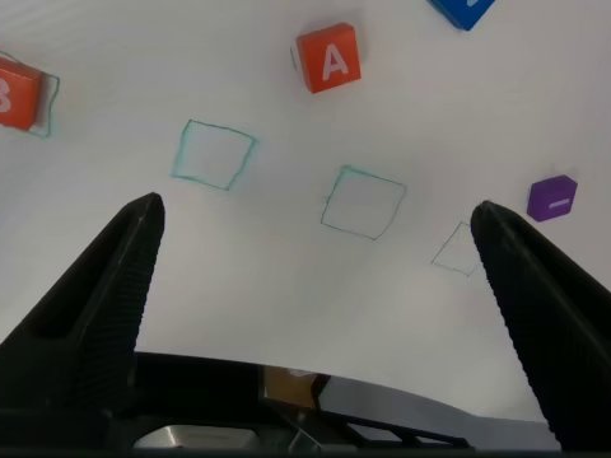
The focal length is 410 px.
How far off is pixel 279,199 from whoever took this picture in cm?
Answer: 28.8 cm
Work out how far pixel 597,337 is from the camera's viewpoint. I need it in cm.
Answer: 8.0 cm
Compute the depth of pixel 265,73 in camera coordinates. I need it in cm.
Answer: 23.6 cm
